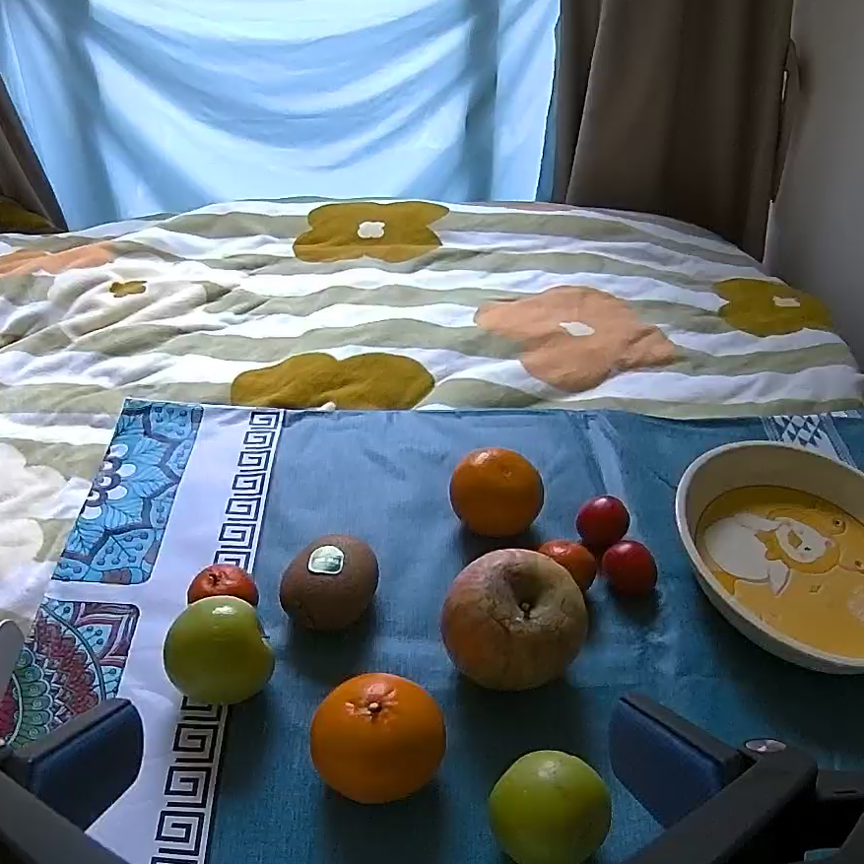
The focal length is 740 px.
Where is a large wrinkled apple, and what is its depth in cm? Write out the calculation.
Pixel: (513, 621)
Opposite edges: (448, 652), (578, 587)
Size in the image = √((578 - 448)² + (652 - 587)²) = 145 px
Physical size ≈ 7.2 cm
Distance = focal length · physical size / size in the image = 740 · 7.2 / 145 = 36.7 cm
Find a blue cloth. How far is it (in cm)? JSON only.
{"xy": [365, 69], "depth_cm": 141.3}
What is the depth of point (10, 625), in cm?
36.6
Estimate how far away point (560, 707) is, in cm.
36.5
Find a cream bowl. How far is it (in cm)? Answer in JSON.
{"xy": [721, 470], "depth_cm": 46.5}
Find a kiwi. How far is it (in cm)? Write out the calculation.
Pixel: (327, 590)
Opposite edges: (307, 627), (352, 537)
Size in the image = √((352 - 307)² + (627 - 537)²) = 101 px
Physical size ≈ 5.6 cm
Distance = focal length · physical size / size in the image = 740 · 5.6 / 101 = 41.0 cm
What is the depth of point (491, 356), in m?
0.958
